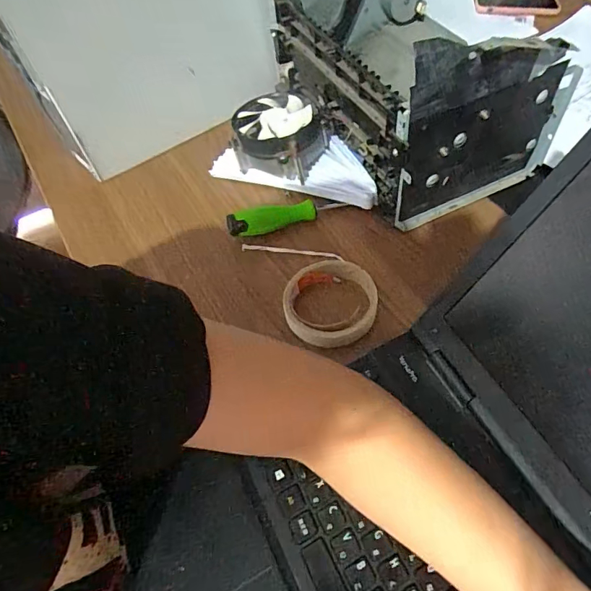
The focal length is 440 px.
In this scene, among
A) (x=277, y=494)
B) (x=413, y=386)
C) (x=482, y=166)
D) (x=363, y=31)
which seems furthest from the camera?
(x=363, y=31)

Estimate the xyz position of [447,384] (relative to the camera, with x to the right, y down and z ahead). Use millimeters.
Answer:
(125, 70, 339)

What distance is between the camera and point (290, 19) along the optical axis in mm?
506

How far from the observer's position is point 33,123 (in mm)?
584

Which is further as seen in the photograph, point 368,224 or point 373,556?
point 368,224

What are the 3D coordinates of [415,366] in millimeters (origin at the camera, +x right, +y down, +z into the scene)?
(102, 58, 354)

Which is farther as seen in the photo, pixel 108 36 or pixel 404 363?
pixel 108 36

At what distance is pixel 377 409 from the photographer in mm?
257

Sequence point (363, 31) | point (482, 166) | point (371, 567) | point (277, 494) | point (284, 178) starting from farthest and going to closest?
point (363, 31), point (284, 178), point (482, 166), point (277, 494), point (371, 567)

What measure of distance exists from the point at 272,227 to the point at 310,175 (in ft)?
0.273

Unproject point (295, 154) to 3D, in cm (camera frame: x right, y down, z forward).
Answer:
(0.3, -15.4, 47.5)

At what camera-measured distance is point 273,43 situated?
558 mm

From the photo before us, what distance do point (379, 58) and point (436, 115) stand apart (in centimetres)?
23.9

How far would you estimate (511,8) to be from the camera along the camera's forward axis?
0.745 metres

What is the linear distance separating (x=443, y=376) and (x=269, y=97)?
0.375m

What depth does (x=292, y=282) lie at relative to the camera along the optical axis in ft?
1.391

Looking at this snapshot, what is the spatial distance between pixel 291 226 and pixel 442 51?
9.15 inches

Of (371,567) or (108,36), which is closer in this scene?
(371,567)

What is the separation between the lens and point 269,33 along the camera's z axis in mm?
539

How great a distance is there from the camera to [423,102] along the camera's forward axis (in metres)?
0.358

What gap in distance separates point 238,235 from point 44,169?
317 millimetres

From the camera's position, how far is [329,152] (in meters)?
0.524

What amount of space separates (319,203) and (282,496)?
316mm
